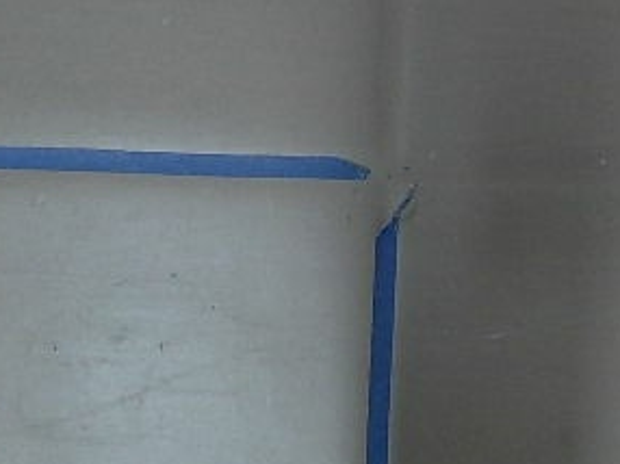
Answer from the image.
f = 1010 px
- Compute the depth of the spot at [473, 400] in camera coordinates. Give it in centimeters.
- 45.8 centimeters.
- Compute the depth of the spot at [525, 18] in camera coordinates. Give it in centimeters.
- 44.4 centimeters.
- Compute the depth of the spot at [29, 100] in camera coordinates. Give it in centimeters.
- 45.5 centimeters.
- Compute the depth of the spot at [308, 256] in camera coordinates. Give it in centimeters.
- 45.6 centimeters.
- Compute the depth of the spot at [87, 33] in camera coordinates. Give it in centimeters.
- 45.2 centimeters.
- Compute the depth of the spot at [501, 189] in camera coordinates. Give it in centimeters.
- 45.0 centimeters.
